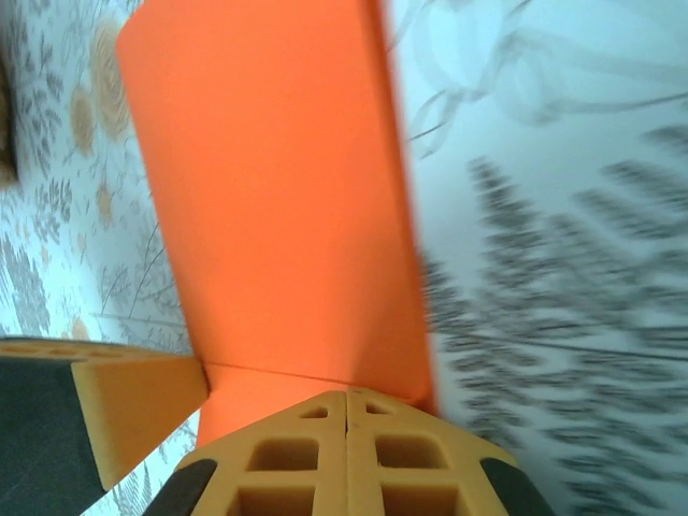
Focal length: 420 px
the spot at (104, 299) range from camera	20.7 cm.
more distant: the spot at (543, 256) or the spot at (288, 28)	The spot at (288, 28).
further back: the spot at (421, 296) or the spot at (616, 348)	The spot at (421, 296).
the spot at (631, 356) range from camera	5.6 cm.
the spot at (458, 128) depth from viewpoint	6.7 cm.
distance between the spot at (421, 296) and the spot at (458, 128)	3.0 cm.
